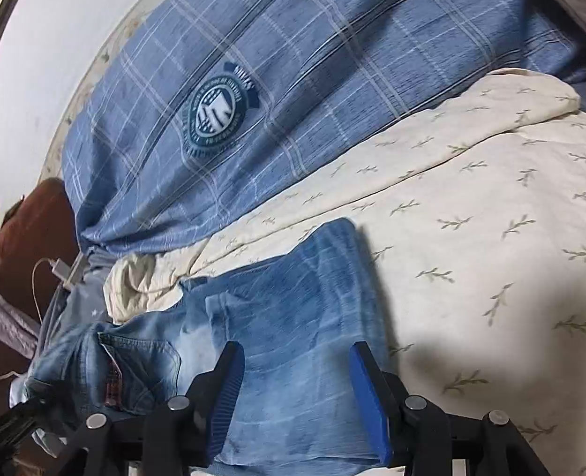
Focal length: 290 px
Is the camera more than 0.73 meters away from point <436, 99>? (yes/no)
no
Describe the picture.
A gripper's dark fingers reach toward a crumpled piece of fabric on a patterned sheet, with more fabric bearing a round emblem behind it.
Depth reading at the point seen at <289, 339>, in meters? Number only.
0.213
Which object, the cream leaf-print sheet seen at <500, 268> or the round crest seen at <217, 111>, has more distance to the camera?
round crest
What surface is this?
It is a bed-like surface covered with a patterned sheet.
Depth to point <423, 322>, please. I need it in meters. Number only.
0.166
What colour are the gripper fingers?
The gripper fingers are black.
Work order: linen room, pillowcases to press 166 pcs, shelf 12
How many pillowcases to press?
166 pcs
